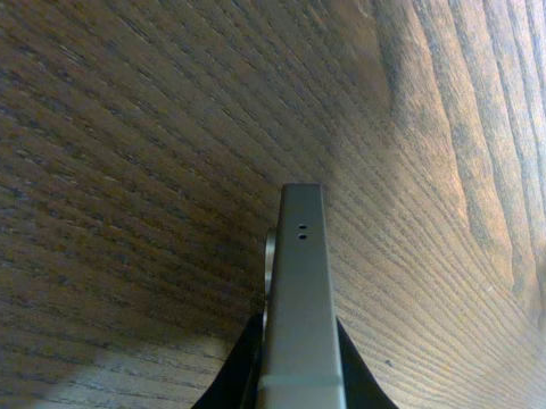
Q1. What depth would a depth sensor at the camera report for point (x=261, y=213)?
A1. 8.8 centimeters

Q2. If I drew a straight line from point (x=214, y=63) to point (x=287, y=64), how long would it be?
A2. 1.6 centimeters

Q3. Depth of point (x=117, y=85) from the viewer?
A3. 6.3 centimeters

Q4. Could you estimate how far point (x=209, y=127) is from the camera?
A4. 7.4 centimeters

